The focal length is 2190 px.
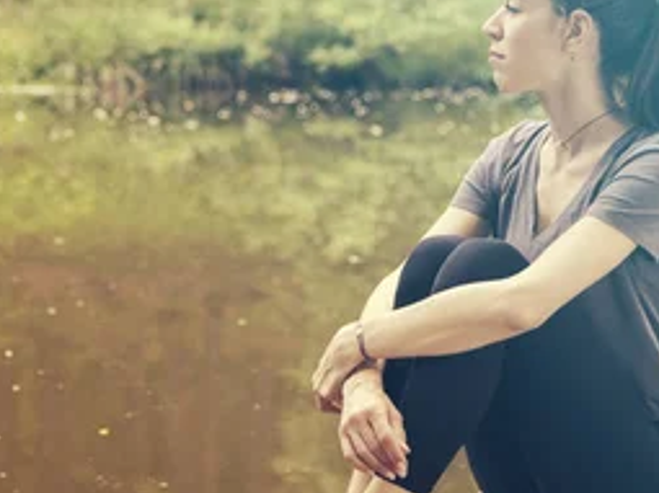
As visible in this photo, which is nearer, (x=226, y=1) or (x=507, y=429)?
(x=507, y=429)

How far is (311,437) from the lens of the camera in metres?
5.82

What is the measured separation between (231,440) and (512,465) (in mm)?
2086

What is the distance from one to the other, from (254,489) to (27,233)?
4206mm

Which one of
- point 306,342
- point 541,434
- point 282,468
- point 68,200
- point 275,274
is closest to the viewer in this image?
point 541,434

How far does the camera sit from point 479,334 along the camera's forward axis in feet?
11.3

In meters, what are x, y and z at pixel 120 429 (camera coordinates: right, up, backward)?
(-0.55, -0.49, -5.77)

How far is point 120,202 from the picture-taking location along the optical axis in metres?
10.2

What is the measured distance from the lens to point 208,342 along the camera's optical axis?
23.0 feet

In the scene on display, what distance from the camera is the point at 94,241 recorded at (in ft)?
29.6

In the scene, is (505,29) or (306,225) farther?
(306,225)

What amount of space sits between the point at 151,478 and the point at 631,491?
1914mm

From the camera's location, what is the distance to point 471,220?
3.97m

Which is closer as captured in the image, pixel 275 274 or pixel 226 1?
pixel 275 274

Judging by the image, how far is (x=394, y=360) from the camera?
3.62 meters

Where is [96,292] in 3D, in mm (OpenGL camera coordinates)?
(-835, -167, -7836)

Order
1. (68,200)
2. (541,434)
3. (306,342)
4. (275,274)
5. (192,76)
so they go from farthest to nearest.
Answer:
(192,76) > (68,200) > (275,274) > (306,342) > (541,434)

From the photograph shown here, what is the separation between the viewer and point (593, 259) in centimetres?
351

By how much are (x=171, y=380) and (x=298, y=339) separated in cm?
78

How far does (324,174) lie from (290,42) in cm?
512

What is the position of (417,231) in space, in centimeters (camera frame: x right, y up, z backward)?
(38, 7, -958)

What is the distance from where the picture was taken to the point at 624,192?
140 inches

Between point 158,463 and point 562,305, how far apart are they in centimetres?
211
